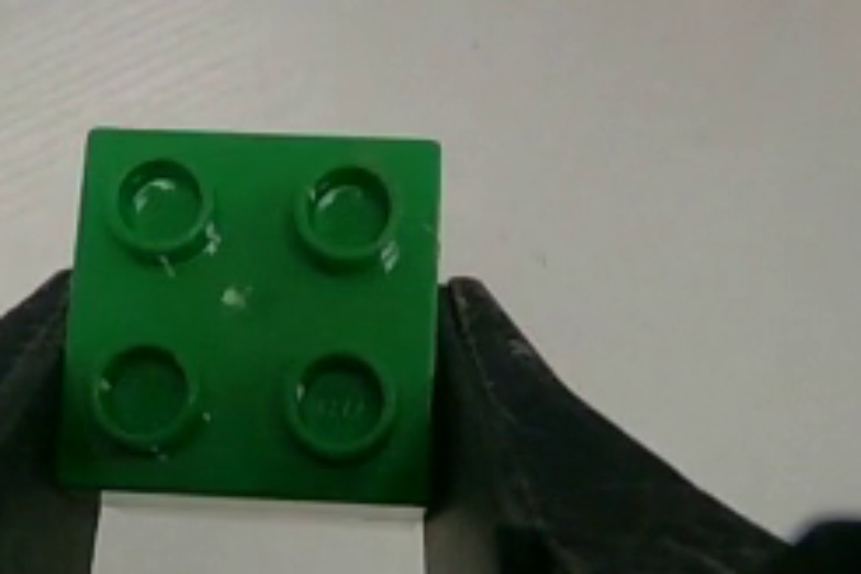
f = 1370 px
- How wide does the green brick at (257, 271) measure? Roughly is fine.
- 3 centimetres
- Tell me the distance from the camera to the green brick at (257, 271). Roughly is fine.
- 11 centimetres
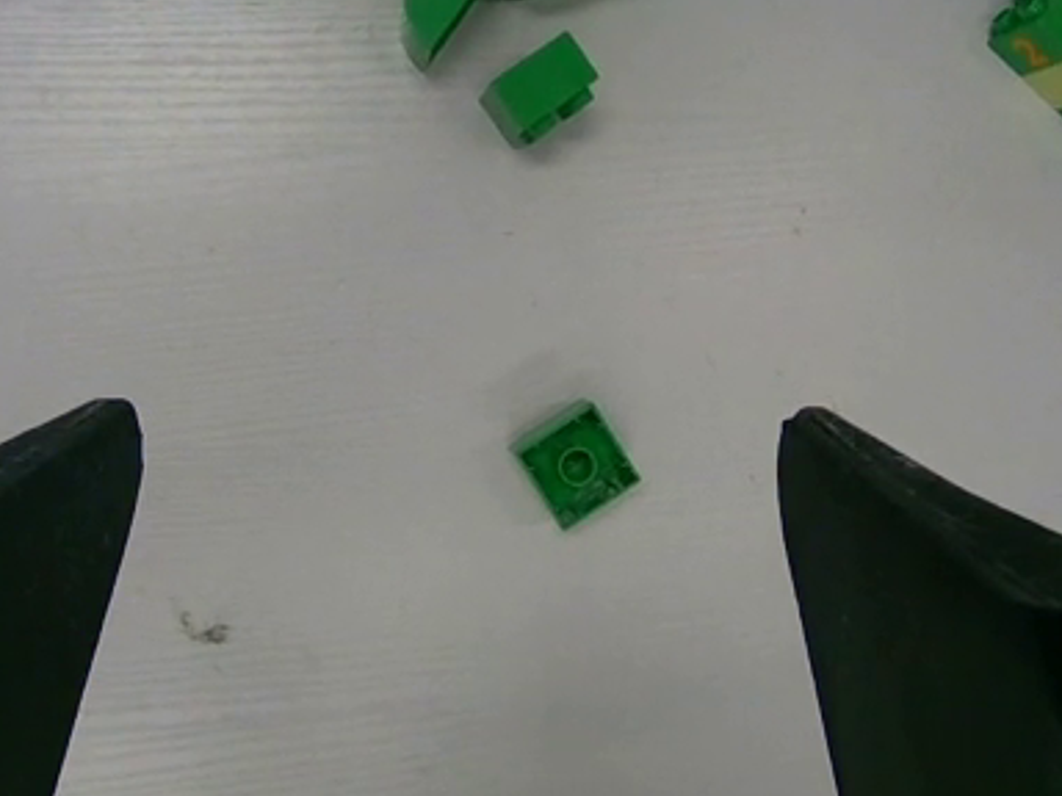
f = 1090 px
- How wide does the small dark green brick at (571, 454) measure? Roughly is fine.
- 3 centimetres
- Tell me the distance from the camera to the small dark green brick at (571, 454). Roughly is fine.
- 37 centimetres
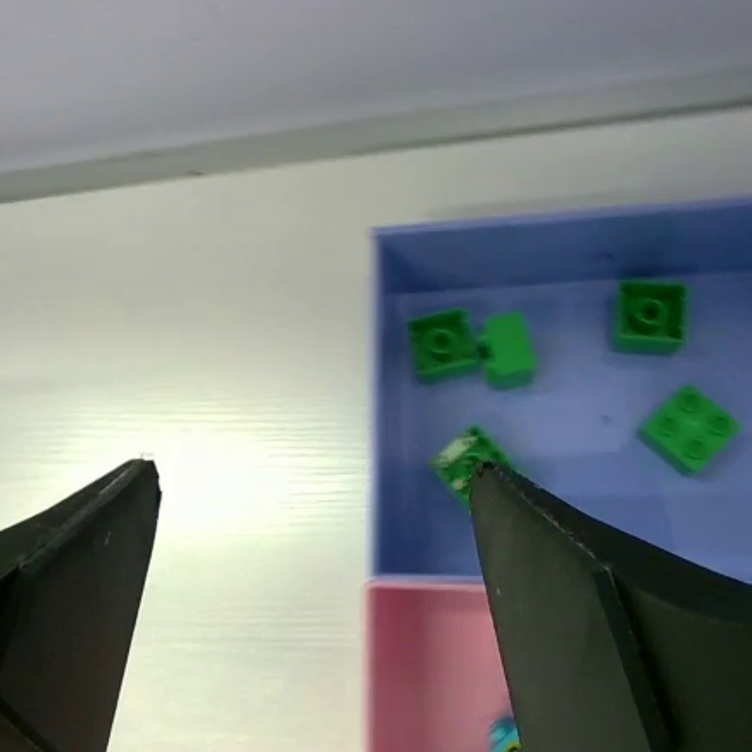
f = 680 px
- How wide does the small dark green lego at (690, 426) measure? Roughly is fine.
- 4 centimetres
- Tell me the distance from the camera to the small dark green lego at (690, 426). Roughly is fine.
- 32 centimetres
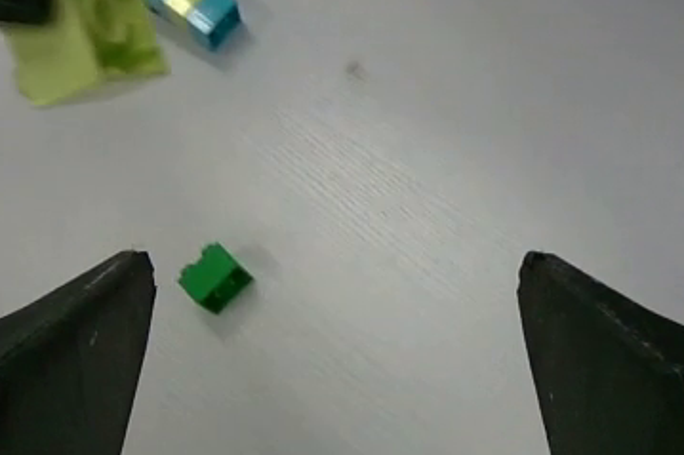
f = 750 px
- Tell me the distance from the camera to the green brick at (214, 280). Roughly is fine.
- 41 centimetres
